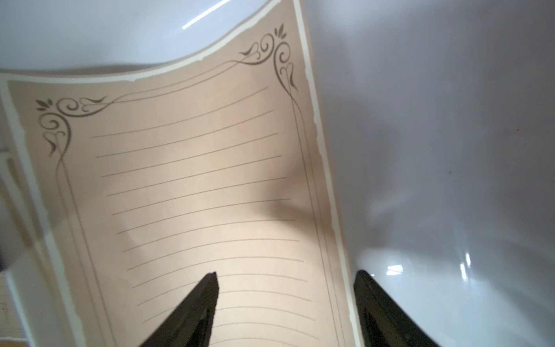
In my own camera frame, to point at the paper at (172,160) I have to go up.
The left/right gap between the gripper fingers and the paper at (172,160) measures 3.0 inches left.
For the fingertips to be even with the paper at (172,160), the arm must advance 2.3 inches.
